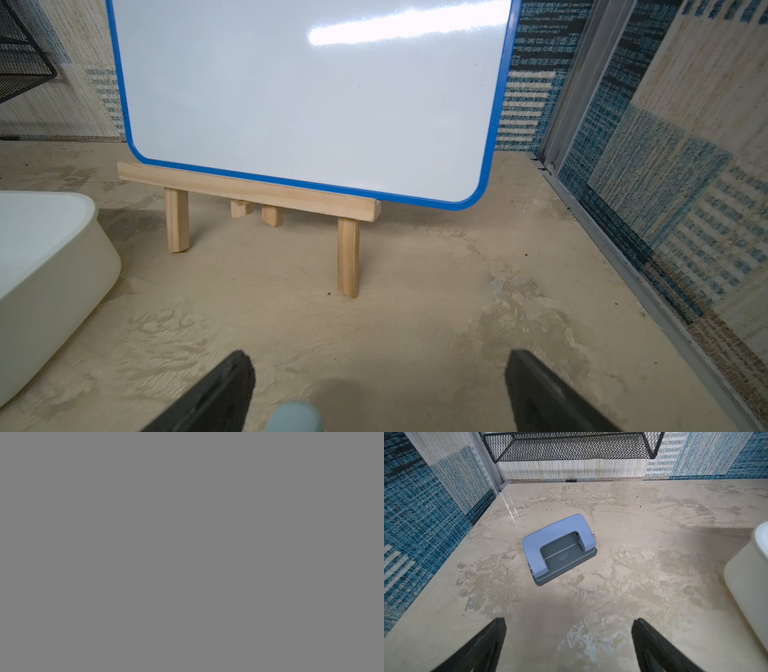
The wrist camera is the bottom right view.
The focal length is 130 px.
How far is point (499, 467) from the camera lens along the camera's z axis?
16.07 inches

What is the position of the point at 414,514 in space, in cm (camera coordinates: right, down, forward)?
(-27.9, -5.6, 24.1)

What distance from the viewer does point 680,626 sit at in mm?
147

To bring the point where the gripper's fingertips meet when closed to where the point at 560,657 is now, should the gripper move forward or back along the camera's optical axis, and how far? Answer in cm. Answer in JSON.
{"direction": "forward", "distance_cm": 4.4}

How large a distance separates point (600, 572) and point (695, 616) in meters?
0.12

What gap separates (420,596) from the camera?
196 millimetres

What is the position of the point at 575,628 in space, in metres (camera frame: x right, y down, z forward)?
(0.007, 0.087, 0.155)

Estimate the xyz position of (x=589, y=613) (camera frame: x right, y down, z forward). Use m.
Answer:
(0.023, 0.075, 0.163)

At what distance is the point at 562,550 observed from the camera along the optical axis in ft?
0.68

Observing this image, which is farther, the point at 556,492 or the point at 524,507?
the point at 556,492

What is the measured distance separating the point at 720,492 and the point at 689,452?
0.385 ft

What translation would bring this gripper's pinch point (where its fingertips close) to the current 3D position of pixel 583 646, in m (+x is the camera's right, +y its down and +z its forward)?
(0.014, 0.048, 0.049)

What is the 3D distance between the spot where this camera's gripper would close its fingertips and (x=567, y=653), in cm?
7.1

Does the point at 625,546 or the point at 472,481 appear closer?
the point at 625,546

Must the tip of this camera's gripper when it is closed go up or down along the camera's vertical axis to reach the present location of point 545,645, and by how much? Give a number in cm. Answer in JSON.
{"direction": "down", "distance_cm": 4.9}

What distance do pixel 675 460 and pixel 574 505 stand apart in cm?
28.7

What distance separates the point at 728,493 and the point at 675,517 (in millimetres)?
147

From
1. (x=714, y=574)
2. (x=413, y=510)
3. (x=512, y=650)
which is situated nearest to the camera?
(x=512, y=650)

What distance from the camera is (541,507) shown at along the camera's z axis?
31.0cm

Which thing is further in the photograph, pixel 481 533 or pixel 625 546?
pixel 481 533

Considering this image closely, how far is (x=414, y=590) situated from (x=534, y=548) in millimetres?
259

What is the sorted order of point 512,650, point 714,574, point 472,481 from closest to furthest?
point 512,650 < point 714,574 < point 472,481

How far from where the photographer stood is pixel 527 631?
0.515 ft

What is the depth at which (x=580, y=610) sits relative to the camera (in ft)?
0.55

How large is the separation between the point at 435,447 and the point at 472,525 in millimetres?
163

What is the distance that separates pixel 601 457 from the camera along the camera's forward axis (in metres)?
0.26

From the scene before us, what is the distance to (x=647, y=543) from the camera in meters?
0.22
